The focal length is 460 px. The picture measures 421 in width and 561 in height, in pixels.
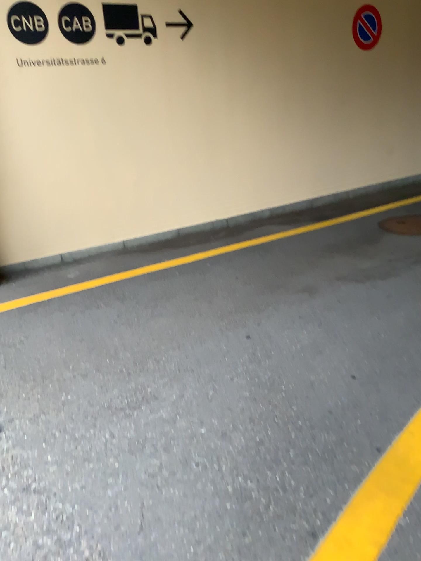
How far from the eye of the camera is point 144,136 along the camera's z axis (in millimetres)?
4617

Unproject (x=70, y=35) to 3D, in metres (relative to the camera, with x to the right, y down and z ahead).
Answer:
(-1.21, -2.08, 4.03)

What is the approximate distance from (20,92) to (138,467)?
11.2 feet

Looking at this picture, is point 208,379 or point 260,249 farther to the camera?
point 260,249

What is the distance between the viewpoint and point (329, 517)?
5.05ft

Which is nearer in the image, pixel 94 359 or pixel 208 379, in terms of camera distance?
pixel 208 379

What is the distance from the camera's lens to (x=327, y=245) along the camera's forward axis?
4.43m

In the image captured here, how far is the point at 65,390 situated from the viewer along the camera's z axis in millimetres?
2383

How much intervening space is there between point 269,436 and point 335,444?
10.4 inches

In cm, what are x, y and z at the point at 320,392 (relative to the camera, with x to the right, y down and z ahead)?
(52, 56, 219)

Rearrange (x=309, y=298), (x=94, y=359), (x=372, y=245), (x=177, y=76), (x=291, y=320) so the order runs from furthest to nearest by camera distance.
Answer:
(x=177, y=76) → (x=372, y=245) → (x=309, y=298) → (x=291, y=320) → (x=94, y=359)

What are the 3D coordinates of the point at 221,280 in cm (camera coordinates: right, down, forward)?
(10, 5, 373)

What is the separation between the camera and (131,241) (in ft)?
15.8

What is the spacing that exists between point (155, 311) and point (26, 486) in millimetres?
1604

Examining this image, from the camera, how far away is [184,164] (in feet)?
16.1

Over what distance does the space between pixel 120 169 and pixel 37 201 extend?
0.86m

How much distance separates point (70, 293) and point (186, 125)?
221 cm

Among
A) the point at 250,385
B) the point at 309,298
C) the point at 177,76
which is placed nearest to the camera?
the point at 250,385

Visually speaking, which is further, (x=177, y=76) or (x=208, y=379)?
(x=177, y=76)

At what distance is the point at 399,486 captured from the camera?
1.63 m

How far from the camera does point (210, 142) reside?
4.98m

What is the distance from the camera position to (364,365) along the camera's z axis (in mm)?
2375

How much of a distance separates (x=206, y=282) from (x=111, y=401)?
5.30 feet
